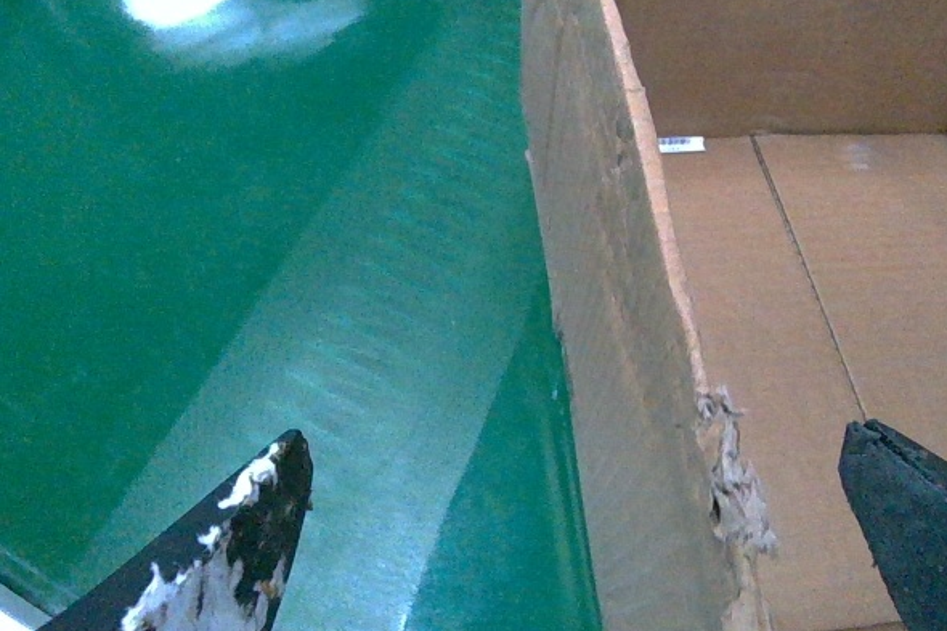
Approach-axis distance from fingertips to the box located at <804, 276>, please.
26 cm
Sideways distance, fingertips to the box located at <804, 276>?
right 16 cm
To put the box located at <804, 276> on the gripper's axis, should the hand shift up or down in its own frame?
down
